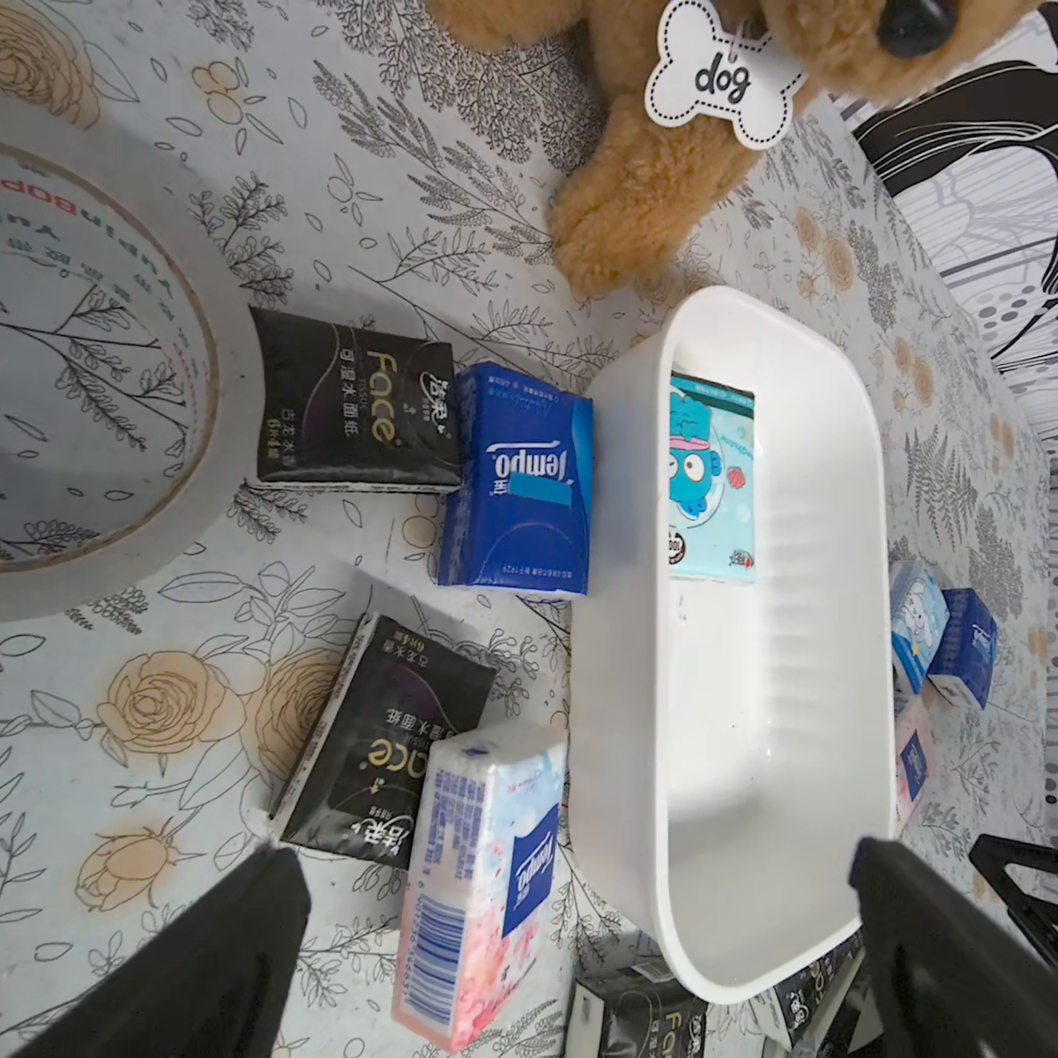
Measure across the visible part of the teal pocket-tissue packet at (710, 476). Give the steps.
Physical span ≈ 7.1 cm
Opposite edges: (710, 381), (711, 578)
Span in pixels = √((711 − 710)² + (578 − 381)²) = 197 px
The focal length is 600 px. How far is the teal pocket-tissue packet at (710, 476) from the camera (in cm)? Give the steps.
Depth = focal length × physical span ÷ span in pixels = 600 × 7.1 ÷ 197 = 21.6 cm
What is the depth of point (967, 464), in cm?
56.6
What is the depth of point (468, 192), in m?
0.241
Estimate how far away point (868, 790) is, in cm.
28.7
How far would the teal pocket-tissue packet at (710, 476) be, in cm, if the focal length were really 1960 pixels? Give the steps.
Depth = focal length × physical span ÷ span in pixels = 1960 × 7.1 ÷ 197 = 70.6 cm
